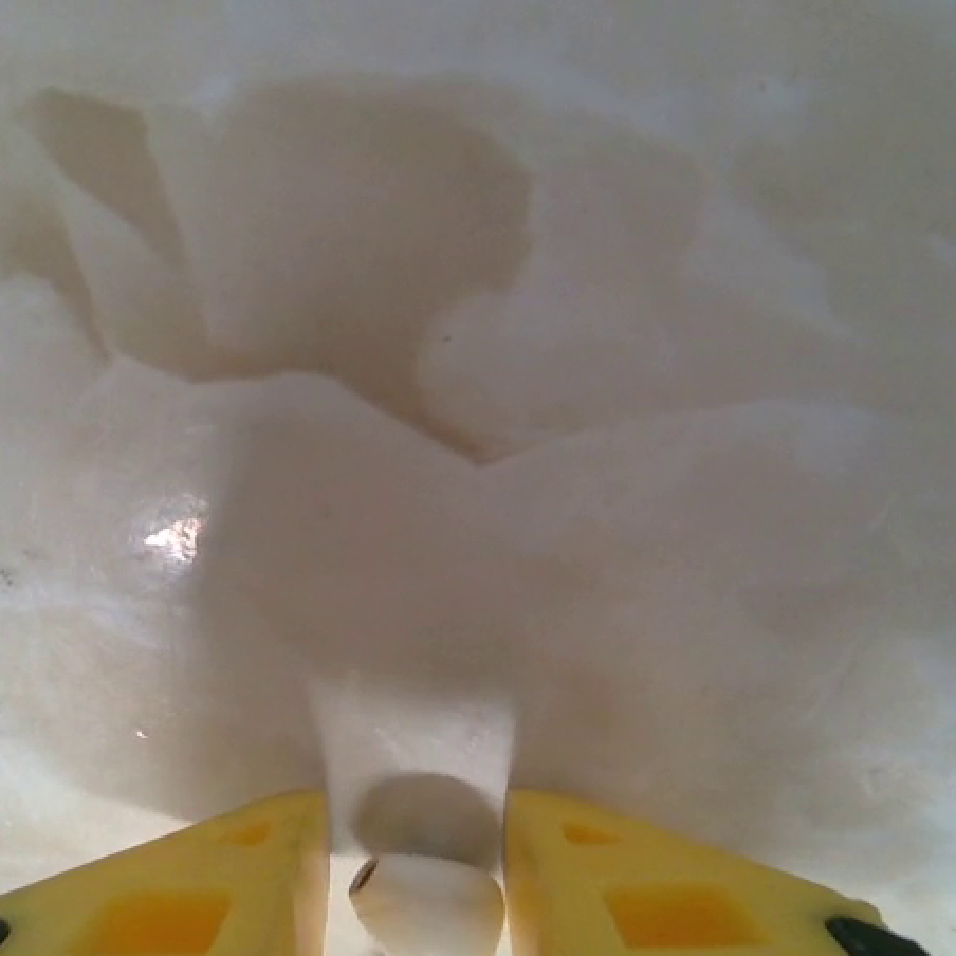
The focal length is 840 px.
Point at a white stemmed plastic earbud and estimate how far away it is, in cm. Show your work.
Pixel: (434, 910)
Edge pixels: (373, 934), (500, 934)
Apparent size = 500 − 373 = 127 px
Physical size ≈ 1.4 cm
Depth = focal length × physical size / apparent size = 840 × 1.4 / 127 = 9.3 cm
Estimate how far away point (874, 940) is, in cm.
6.0
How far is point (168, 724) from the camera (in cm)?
9.0
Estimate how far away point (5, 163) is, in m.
0.067
